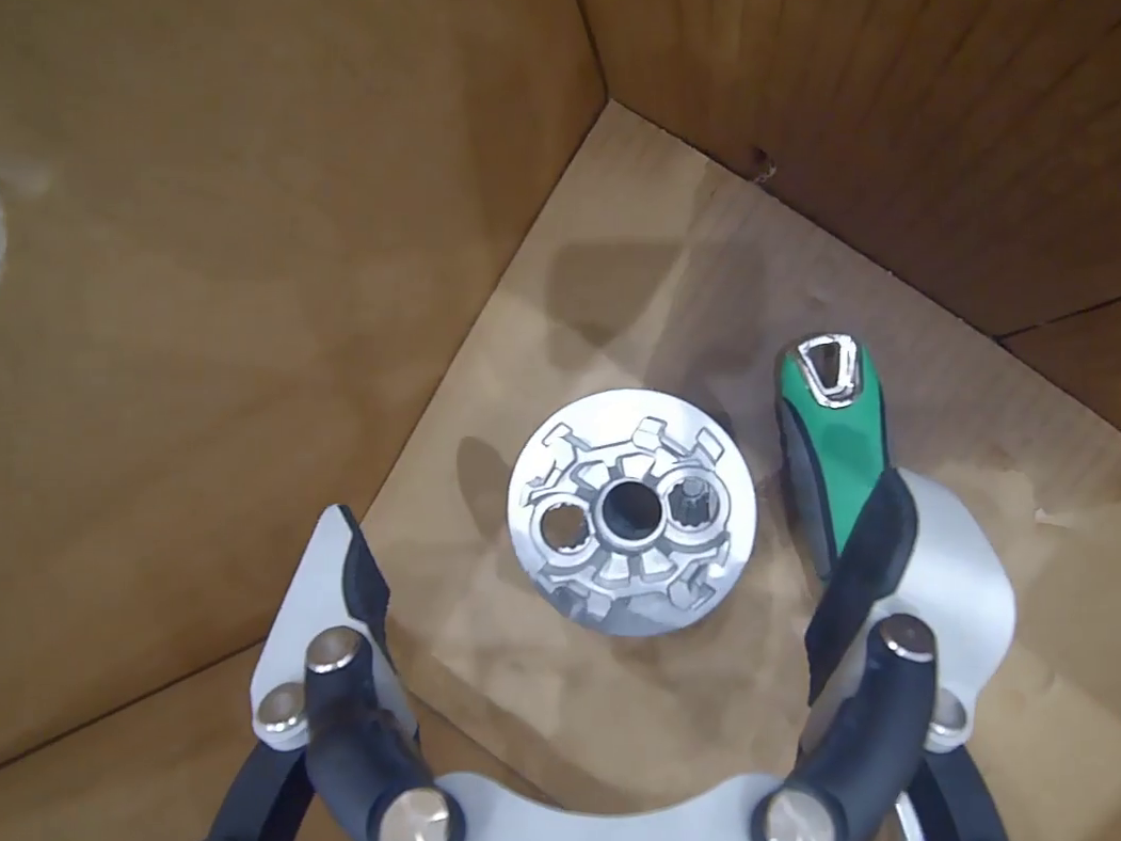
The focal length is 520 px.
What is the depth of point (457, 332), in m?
0.18
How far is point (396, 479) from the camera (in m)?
0.20
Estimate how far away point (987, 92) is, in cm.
7.9
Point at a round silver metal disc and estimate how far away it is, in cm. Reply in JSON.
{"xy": [634, 511], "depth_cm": 12.3}
